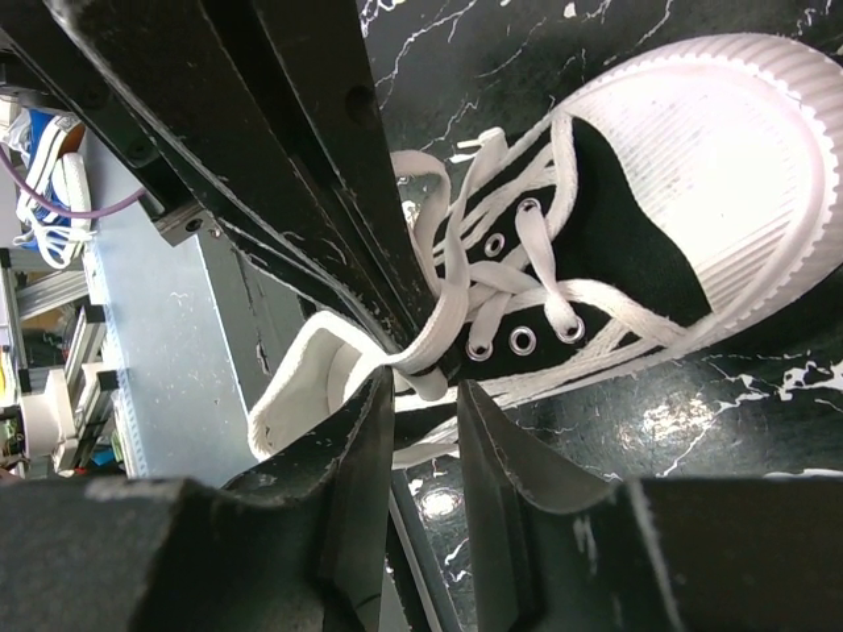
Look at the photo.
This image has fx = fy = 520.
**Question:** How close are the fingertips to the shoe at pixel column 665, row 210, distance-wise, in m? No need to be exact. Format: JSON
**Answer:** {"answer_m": 0.08}

